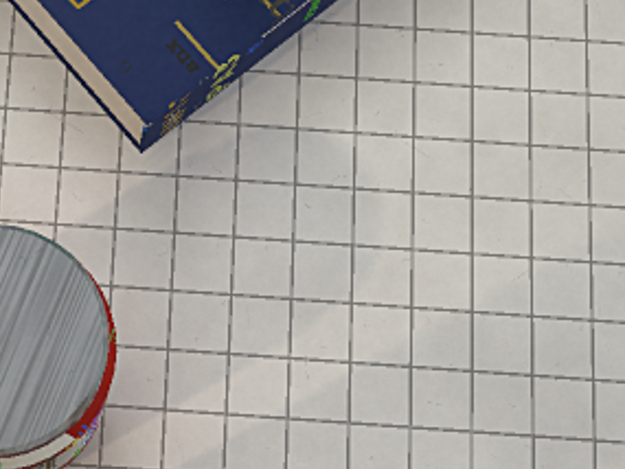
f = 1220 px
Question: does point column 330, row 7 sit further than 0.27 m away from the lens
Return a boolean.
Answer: true

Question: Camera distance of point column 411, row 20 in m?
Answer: From where the picture was taken, point column 411, row 20 is about 0.583 m away.

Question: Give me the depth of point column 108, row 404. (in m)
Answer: The distance from the camera to point column 108, row 404 is 0.507 m.

